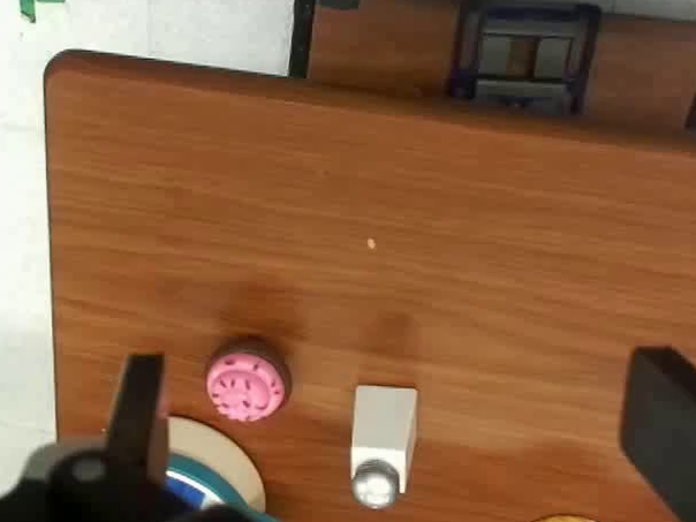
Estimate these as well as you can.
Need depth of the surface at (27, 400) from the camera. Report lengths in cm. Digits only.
150.2
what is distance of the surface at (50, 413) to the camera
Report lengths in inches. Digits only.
59.4
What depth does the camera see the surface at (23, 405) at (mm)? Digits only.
1508
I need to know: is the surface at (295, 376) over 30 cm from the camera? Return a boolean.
True
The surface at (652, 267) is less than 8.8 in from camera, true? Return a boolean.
False
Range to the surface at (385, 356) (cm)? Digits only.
49.7
